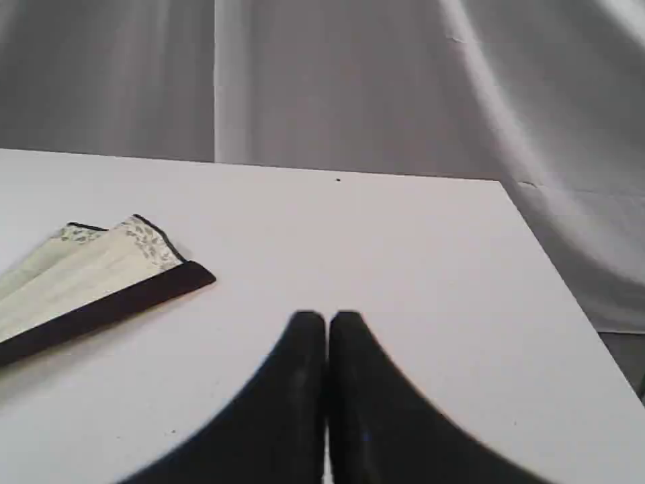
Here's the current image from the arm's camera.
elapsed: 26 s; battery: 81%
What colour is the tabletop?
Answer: The tabletop is white.
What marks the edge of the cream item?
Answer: A dark, leafy floral-like pattern
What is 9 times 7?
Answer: 63
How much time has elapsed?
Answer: 26 seconds
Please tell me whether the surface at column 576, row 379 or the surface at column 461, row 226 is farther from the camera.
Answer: the surface at column 461, row 226
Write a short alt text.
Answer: A gripper points over a table with a cream and dark folded item at the left.
